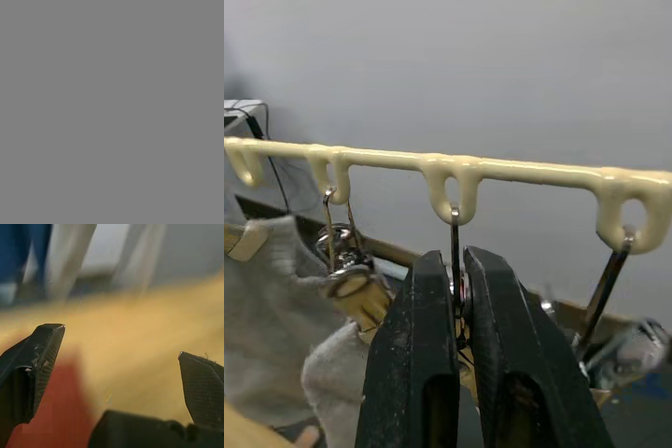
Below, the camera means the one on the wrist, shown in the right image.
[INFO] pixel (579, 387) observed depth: 6.3 centimeters
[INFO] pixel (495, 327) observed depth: 6.9 centimeters
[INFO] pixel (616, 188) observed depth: 9.0 centimeters
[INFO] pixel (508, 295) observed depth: 7.7 centimeters
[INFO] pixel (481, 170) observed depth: 9.9 centimeters
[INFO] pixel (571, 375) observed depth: 6.3 centimeters
